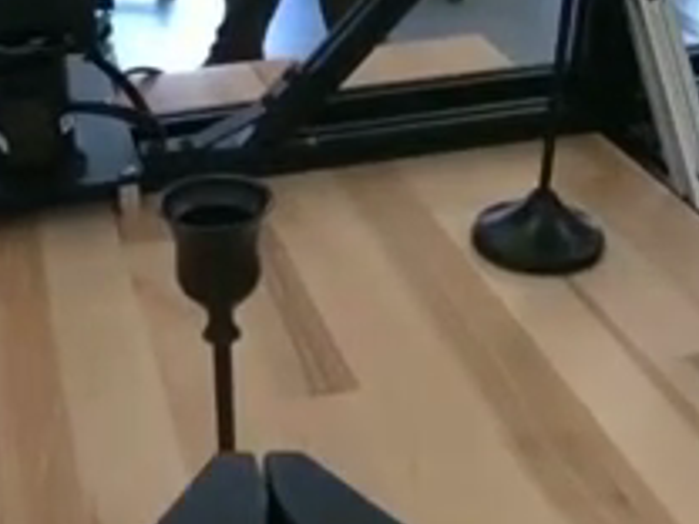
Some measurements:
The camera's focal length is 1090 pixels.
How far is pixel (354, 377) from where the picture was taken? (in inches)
around 20.9 inches
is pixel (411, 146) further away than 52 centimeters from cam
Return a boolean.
true
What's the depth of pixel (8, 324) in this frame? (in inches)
around 22.2 inches
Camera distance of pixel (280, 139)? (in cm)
around 70.1 centimeters
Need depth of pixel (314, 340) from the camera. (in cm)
around 55.5 centimeters
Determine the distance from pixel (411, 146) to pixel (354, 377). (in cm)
around 24.6 centimeters
